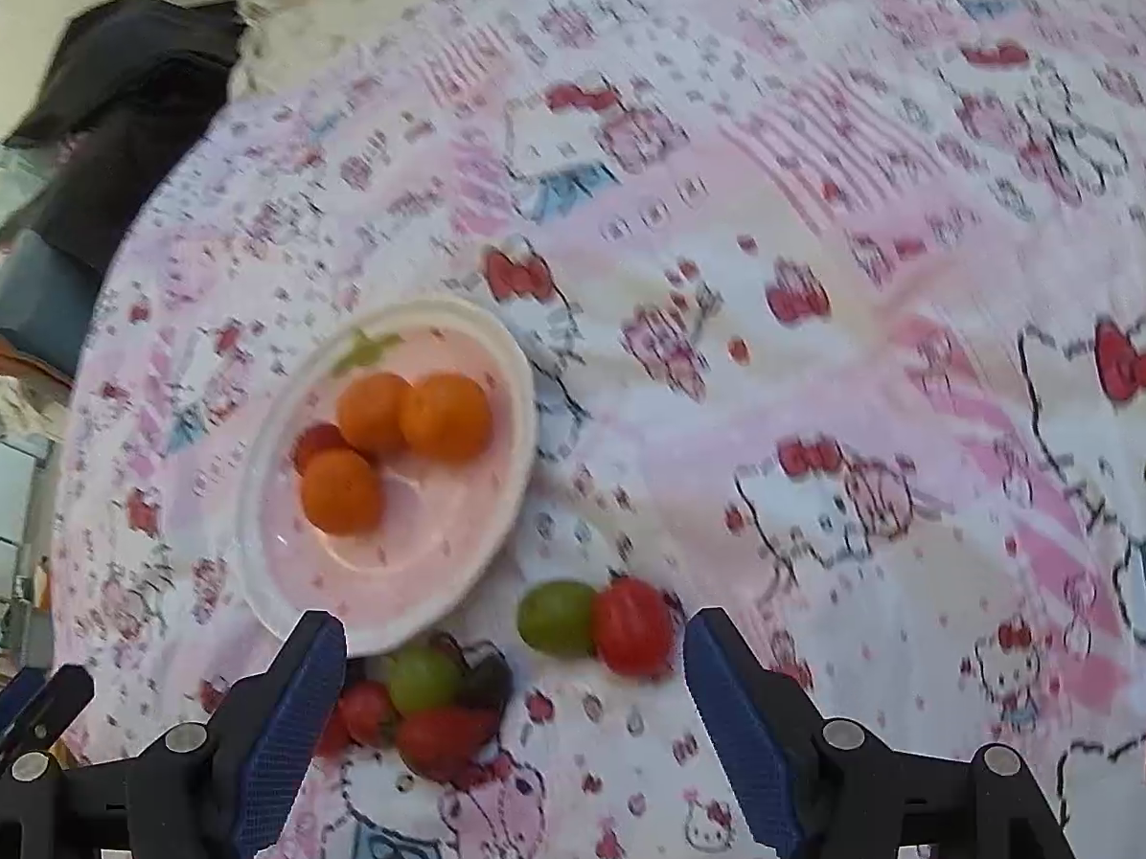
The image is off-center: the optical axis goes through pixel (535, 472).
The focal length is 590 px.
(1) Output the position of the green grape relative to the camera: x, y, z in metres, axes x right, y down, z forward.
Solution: 0.016, 0.055, 0.211
